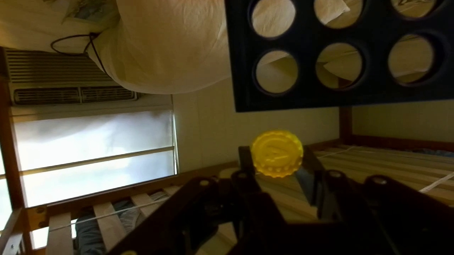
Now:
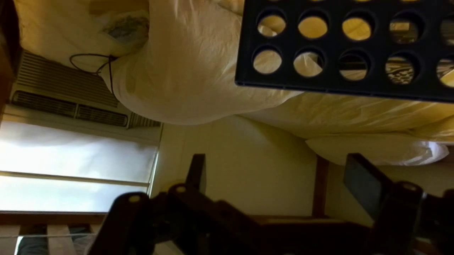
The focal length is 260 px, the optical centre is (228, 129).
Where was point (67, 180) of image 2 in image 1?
[97, 162]
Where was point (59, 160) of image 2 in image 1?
[82, 147]
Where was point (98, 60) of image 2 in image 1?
[80, 40]
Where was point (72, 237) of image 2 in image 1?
[118, 213]
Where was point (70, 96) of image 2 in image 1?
[69, 81]
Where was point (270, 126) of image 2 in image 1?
[282, 58]
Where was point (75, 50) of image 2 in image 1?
[51, 37]
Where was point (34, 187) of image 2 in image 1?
[70, 176]
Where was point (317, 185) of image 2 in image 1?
[341, 107]
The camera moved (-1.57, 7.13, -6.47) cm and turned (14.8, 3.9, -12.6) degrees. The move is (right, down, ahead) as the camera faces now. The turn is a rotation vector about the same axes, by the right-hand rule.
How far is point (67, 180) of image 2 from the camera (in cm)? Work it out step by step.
Same point in image 1: (97, 162)
Lens distortion: small
Without the rotation = (97, 162) rotated by (-14.8, -3.9, 12.6) degrees = (54, 201)
Parallax in y = 201 - 180 = 21 px
Pixels from centre = 201 - 129 = 72 px
Depth = (focal length * move down - pixels from centre * move ahead) / parallax = (260 * 7.13 - 72 * (-6.47)) / 21 = (1853.8 - (-465.84)) / 21 = 2319.64 / 21 = 110.5 cm
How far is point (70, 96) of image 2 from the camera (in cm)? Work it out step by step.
Same point in image 1: (69, 81)
Lens distortion: small
Without the rotation = (69, 81) rotated by (-14.8, -3.9, 12.6) degrees = (57, 112)
Parallax in y = 112 - 96 = 16 px
Pixels from centre = 112 - 129 = -17 px
Depth = (focal length * move down - pixels from centre * move ahead) / parallax = (260 * 7.13 - (-17) * (-6.47)) / 16 = (1853.8 - 109.99) / 16 = 1743.81 / 16 = 109.0 cm
